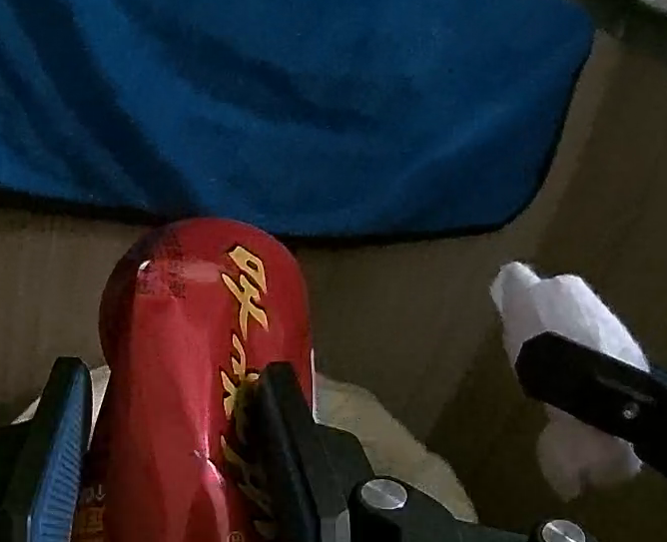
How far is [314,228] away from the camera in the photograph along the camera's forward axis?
0.318m

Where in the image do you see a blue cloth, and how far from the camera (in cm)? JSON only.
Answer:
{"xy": [250, 40], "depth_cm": 24.6}

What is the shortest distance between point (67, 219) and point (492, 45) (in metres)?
0.238

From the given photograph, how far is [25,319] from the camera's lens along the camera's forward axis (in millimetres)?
281

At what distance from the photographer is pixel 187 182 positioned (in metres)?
0.267

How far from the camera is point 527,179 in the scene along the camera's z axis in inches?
15.13

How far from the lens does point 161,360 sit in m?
0.104

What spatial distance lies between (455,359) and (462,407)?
54 mm

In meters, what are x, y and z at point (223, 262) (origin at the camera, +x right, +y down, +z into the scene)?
(-0.023, -0.002, 0.127)

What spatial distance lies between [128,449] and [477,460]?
17.37 inches

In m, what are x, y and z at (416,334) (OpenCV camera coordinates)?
(0.060, 0.045, 0.432)

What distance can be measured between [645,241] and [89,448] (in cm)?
37.6

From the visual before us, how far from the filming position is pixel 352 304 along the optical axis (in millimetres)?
382

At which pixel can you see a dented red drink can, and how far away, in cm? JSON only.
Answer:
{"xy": [195, 419], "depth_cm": 10.0}

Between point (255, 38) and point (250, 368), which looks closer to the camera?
point (250, 368)

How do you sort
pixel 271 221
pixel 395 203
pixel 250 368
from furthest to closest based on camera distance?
pixel 395 203 → pixel 271 221 → pixel 250 368

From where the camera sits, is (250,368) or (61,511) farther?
(250,368)

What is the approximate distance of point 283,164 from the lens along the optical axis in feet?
0.943

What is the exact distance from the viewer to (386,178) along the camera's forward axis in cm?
32.3
